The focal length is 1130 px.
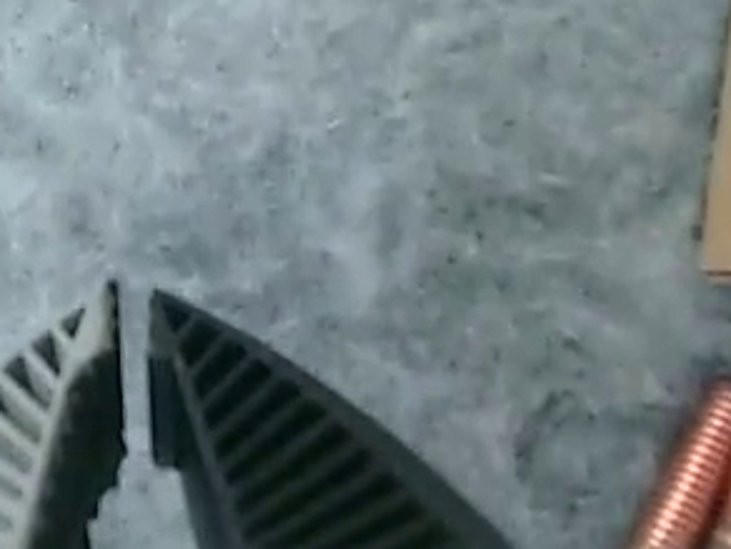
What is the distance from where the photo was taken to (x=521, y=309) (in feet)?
0.51

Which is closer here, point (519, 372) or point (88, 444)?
point (88, 444)

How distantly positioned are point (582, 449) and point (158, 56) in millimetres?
77

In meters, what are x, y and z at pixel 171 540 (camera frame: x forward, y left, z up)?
(0.148, 0.025, -0.034)

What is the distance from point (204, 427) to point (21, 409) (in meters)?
0.02

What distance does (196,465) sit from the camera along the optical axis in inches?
4.11

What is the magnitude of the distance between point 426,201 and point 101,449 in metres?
0.06

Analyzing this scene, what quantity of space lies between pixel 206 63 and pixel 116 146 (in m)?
0.02

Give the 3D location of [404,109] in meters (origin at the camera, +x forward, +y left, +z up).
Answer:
(0.150, -0.005, 0.022)

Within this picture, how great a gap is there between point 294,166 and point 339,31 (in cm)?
1.9

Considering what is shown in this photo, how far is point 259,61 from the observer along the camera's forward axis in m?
0.15

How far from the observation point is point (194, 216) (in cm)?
14.6

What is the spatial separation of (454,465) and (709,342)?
0.126 ft

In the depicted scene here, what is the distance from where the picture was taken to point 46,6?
14.2 cm

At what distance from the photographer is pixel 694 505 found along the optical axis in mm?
154

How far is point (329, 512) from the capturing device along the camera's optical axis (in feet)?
0.32

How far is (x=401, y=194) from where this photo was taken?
0.15 meters

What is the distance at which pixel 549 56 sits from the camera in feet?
0.51

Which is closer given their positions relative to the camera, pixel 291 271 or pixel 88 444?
pixel 88 444

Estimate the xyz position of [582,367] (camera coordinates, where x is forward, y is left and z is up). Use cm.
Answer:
(15.6, -2.9, -1.2)

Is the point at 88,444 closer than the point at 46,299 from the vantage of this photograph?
Yes
